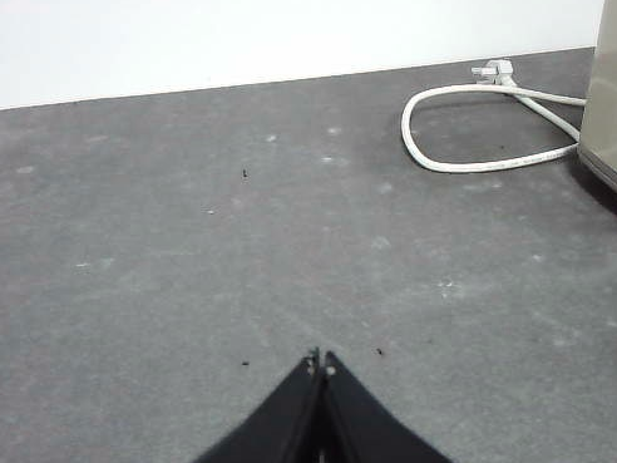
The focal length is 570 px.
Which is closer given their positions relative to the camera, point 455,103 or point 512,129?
point 512,129

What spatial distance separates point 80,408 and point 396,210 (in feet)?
0.84

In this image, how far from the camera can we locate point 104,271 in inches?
15.49

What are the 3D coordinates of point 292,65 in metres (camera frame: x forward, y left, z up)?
(0.744, 0.020, 0.213)

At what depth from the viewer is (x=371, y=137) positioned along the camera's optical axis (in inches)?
22.15

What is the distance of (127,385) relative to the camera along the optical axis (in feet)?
0.97

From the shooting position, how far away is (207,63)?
0.73 m

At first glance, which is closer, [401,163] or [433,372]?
[433,372]

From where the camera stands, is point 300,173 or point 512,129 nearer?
point 300,173

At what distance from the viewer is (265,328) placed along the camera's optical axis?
0.33 m

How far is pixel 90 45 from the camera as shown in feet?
2.29

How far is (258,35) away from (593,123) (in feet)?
1.43

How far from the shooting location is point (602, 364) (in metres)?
0.28

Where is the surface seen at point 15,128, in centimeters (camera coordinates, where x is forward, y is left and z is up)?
(66.4, 33.3, 11.7)

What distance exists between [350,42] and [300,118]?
17.5cm

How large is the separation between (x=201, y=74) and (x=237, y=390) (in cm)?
53.6

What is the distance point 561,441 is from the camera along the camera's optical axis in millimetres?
246
